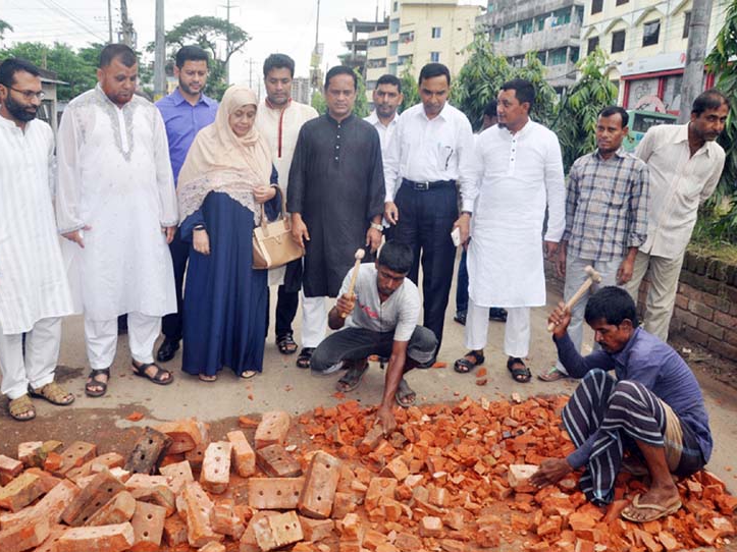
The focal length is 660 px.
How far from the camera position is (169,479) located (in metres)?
3.04

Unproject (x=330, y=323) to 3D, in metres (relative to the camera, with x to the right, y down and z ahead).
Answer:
(-0.22, 0.28, 3.89)

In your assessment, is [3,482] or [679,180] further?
[679,180]

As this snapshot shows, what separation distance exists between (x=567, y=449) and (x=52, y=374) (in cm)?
302

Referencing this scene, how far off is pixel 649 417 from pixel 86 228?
3237mm

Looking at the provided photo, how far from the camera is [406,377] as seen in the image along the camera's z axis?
4.52m

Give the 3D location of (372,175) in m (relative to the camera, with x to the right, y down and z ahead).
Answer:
(0.03, -0.69, 4.52)

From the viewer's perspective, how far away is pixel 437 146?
4630mm

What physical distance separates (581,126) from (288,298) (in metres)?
5.07

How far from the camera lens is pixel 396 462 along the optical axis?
323 centimetres

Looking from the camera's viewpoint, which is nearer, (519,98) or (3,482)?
(3,482)

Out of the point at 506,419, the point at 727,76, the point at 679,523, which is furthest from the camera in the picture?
the point at 727,76

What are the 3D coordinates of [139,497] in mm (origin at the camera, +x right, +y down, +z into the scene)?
(-978, 945, 2800)

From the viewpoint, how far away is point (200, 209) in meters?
4.16

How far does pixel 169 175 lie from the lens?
4.19 meters

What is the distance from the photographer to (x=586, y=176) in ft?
14.5

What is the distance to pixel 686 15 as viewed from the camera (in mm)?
23099

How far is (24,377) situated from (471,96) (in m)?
7.60

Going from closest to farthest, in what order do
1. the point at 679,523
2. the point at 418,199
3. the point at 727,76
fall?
1. the point at 679,523
2. the point at 418,199
3. the point at 727,76

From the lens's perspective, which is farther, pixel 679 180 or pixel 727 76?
pixel 727 76

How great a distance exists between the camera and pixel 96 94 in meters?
3.91

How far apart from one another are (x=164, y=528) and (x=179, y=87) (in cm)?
327

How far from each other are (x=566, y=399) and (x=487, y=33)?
24.7ft
